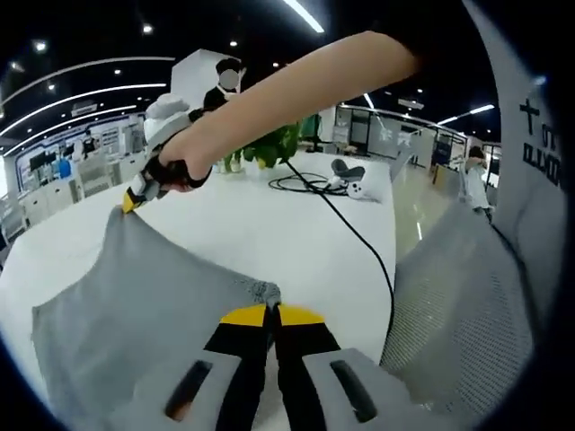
* **the spot at pixel column 361, row 138 depth (from camera) (cm):** 585.8
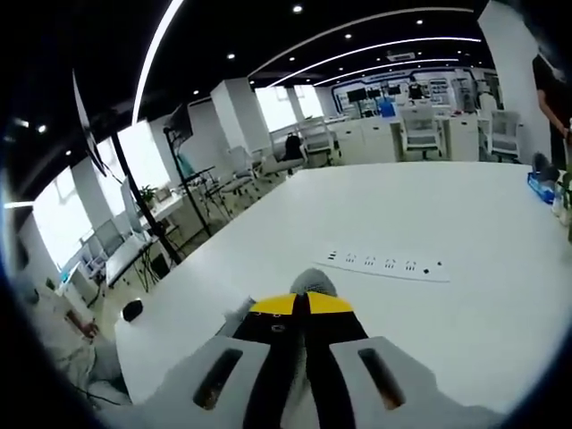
* **the spot at pixel column 187, row 248 depth (from camera) (cm):** 244.1
